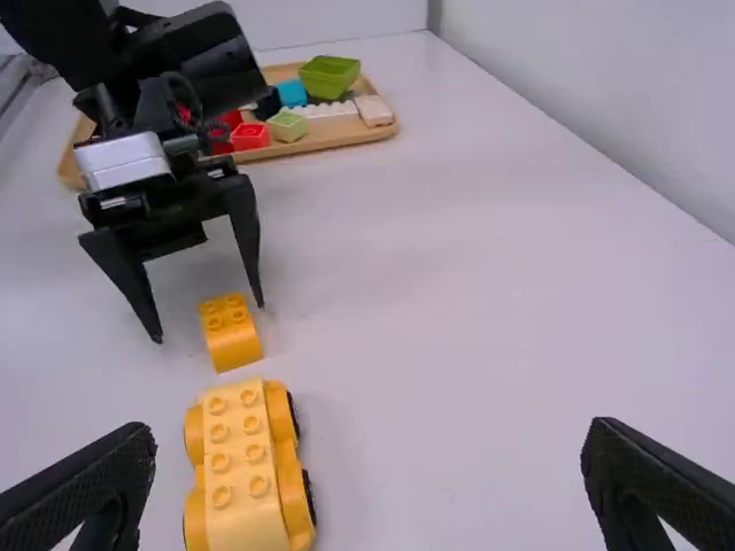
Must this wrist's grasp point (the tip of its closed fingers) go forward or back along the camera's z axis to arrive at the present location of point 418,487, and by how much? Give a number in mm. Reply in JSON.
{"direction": "forward", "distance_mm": 146}

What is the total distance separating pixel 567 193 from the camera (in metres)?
0.438

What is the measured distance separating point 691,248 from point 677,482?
1.263 feet

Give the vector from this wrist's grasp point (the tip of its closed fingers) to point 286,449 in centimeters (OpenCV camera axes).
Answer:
(-4.3, 5.2, 13.5)

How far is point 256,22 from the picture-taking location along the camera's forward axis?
2.466 ft

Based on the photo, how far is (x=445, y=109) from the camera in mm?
585

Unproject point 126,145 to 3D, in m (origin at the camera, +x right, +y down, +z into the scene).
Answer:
(-0.122, -0.068, 0.225)

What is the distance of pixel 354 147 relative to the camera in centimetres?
51.6

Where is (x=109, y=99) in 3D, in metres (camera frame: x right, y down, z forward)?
(-0.169, -0.119, 0.291)

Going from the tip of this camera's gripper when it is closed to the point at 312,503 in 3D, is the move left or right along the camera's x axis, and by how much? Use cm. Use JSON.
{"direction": "left", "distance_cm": 2.9}

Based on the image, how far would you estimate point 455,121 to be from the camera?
559 mm

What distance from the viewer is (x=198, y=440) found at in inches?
9.08

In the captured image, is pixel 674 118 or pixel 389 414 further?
pixel 674 118

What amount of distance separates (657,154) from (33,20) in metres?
0.525

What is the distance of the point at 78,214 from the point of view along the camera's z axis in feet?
1.435

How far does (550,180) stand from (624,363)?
0.225m

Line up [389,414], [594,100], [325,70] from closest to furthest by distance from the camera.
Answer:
1. [389,414]
2. [594,100]
3. [325,70]

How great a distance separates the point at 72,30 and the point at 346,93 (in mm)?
374

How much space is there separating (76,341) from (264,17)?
651 mm

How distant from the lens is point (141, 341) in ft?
1.049

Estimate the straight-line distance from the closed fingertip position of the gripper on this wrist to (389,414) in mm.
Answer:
184

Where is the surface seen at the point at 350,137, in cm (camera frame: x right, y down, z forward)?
(-2.1, -16.2, 50.8)

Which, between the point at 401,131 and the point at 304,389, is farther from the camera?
the point at 401,131

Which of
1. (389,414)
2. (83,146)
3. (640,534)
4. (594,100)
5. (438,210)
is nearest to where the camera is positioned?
(640,534)

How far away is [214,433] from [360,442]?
83 mm

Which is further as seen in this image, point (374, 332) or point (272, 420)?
point (374, 332)

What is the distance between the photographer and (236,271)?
37.0 cm
